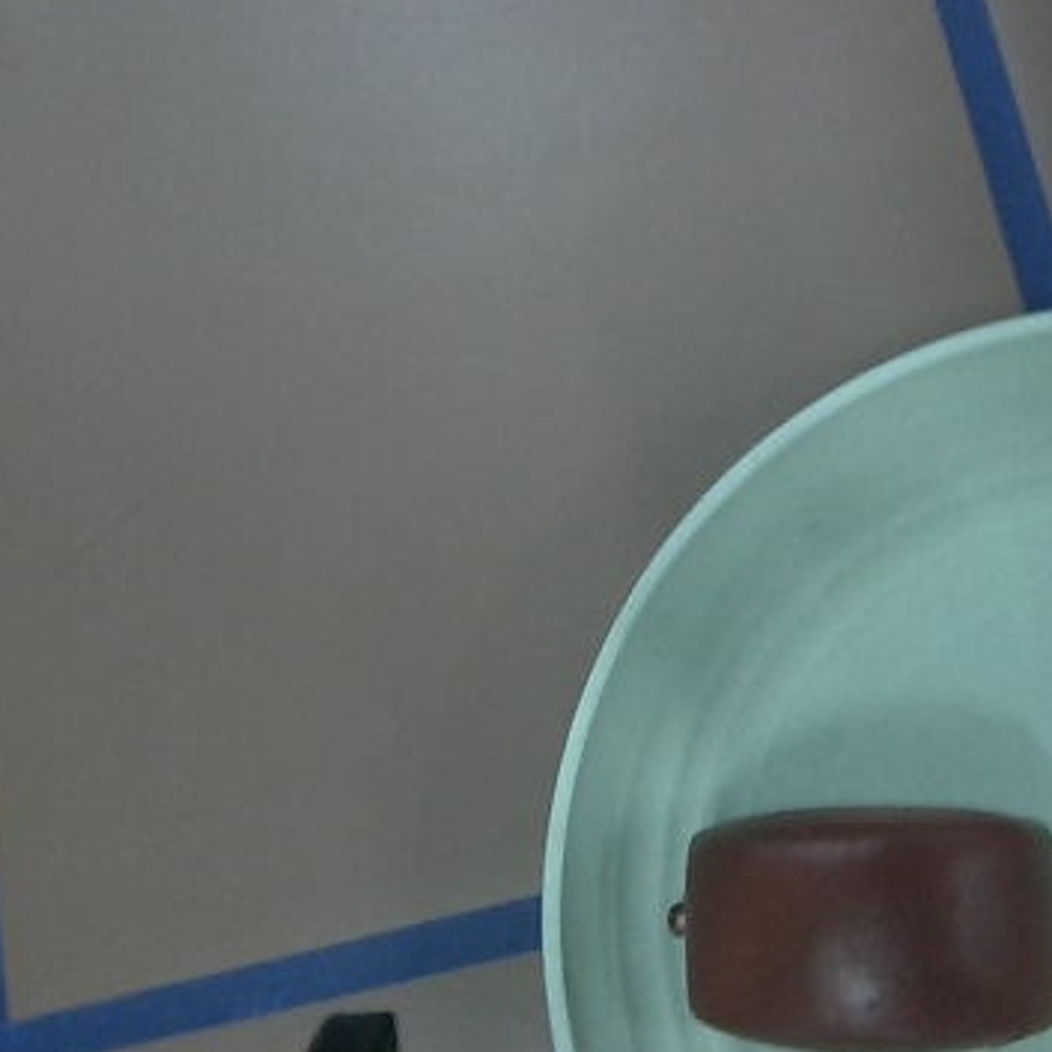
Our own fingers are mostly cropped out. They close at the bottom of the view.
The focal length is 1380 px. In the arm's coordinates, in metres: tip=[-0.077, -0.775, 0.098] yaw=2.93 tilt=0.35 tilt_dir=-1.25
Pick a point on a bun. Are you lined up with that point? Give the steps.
Bun: at (877, 931)
Going straight down, the gripper lands at: (852, 987)
Error right in the image: about 0.004 m
Error up in the image: about 0.008 m
Image right, in the arm's axes = (cos(yaw), sin(yaw)) = (cos(2.93), sin(2.93)) = (-0.978, 0.210)
Image up, in the arm's axes = (-sin(yaw), cos(yaw)) = (-0.210, -0.978)
Move = error right * image right + error up * image up = 0.004 * (-0.978, 0.210) + 0.008 * (-0.210, -0.978) = (-0.006, -0.007) m
New position = tip + move = (-0.077, -0.775) + (-0.006, -0.007) = (-0.083, -0.782) m
Distance to move = sqrt((-0.006)^2 + (-0.007)^2) = 0.009 m
Lined up (within 0.02 m)? 0.009 < 0.02, so yes
